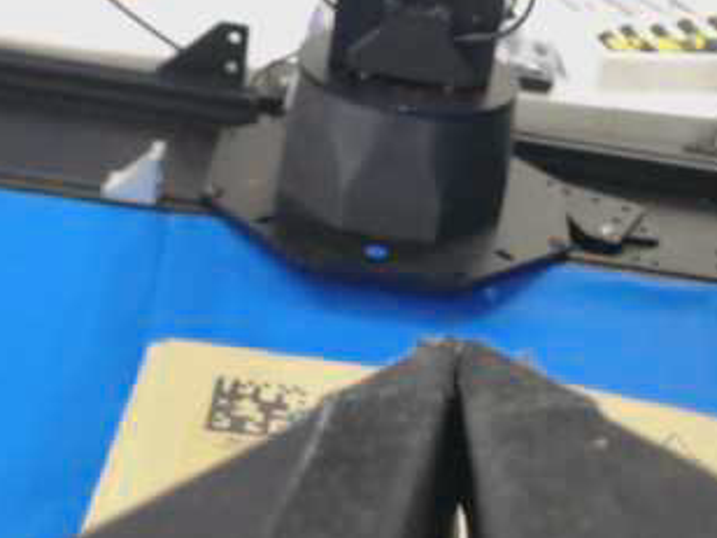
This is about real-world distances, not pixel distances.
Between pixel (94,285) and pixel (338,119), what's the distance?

about 147 millimetres

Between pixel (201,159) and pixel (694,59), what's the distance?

about 486 millimetres

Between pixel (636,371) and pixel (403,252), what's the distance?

about 135 millimetres

